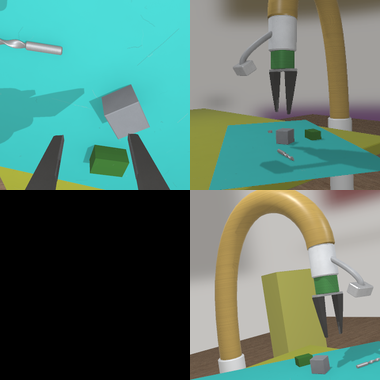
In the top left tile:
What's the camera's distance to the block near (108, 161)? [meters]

The block near (108, 161) sits about 0.242 meters away.

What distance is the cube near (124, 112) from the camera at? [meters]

Approximately 0.187 meters.

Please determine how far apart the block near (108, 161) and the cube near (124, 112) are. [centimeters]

Around 8.7 centimeters, point to point.

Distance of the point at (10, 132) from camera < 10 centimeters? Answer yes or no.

no

